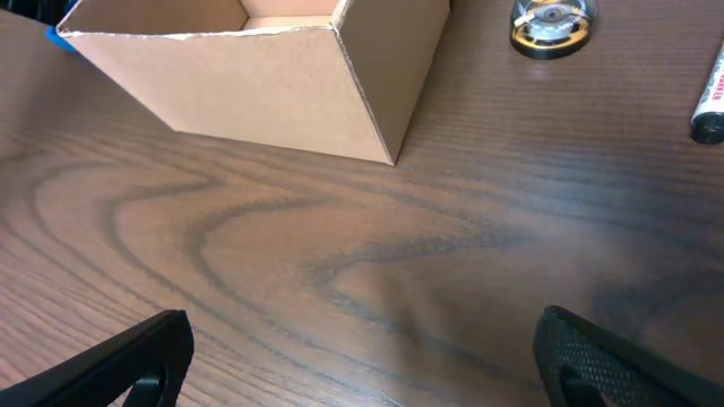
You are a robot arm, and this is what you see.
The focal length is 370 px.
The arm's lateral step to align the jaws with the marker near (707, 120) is 158 millimetres to the right.
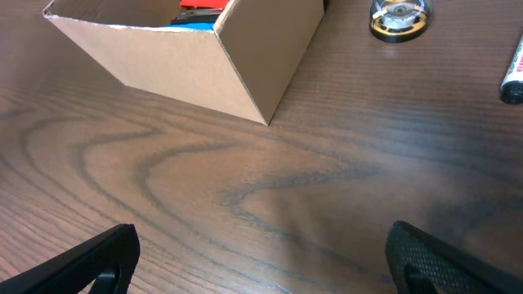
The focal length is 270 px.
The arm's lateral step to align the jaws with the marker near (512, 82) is 158 millimetres to the right.
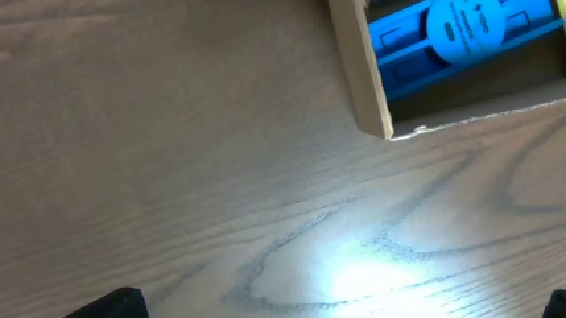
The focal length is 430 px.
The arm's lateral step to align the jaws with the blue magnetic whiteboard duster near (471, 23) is 86 millimetres to the right.
